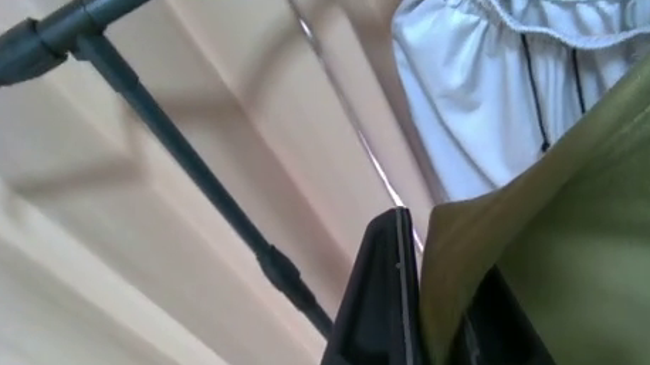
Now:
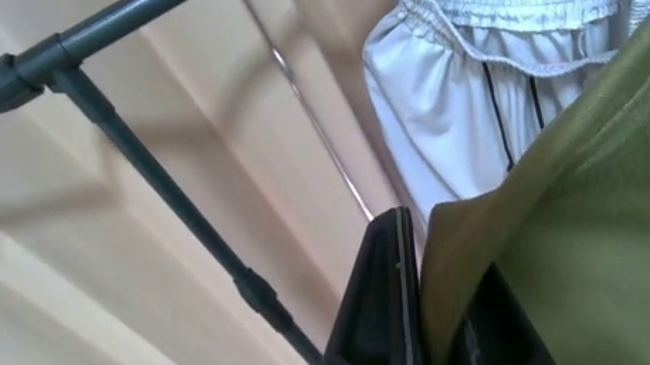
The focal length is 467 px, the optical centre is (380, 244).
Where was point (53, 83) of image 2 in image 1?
[76, 49]
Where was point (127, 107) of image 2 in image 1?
[151, 78]
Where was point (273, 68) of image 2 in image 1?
[299, 39]
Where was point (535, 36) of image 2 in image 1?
[579, 5]
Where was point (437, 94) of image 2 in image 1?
[470, 68]
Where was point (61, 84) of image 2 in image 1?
[85, 51]
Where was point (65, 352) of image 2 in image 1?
[90, 325]
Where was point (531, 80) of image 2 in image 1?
[573, 53]
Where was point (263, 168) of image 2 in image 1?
[287, 144]
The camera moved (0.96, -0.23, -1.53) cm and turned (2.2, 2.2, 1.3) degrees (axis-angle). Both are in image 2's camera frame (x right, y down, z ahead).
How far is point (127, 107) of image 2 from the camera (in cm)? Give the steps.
Match in image 1: (151, 78)
Lens distortion: small
Corrected for the turn = (151, 78) rotated by (-2.2, -2.2, -1.3) degrees = (128, 100)
Shift in y = 100 − 107 = -7 px, too small to triangulate
Depth by eye ≈ 54.7 cm
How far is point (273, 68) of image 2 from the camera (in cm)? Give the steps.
Match in image 1: (299, 39)
Lens distortion: small
Corrected for the turn = (299, 39) rotated by (-2.2, -2.2, -1.3) degrees = (277, 61)
Shift in y = 61 − 68 = -7 px, too small to triangulate
Depth by eye ≈ 55.8 cm
